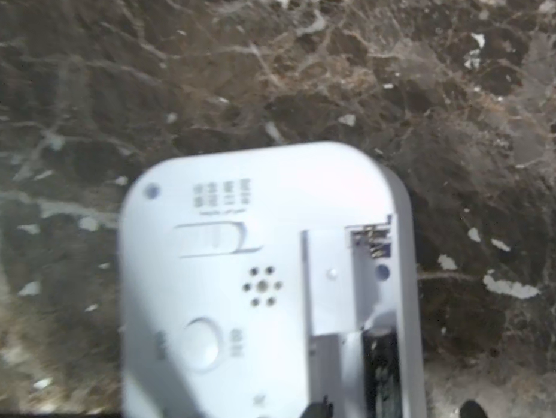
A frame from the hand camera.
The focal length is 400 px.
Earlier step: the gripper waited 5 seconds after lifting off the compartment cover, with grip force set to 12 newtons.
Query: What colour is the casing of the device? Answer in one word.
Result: White
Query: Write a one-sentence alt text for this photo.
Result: The back of a small electronic device with an open compartment, lying on a marble-patterned surface.
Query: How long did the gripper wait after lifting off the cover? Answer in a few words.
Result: 5 seconds
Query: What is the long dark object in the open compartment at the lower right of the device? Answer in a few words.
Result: A battery
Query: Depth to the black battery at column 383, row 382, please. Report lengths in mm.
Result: 97mm
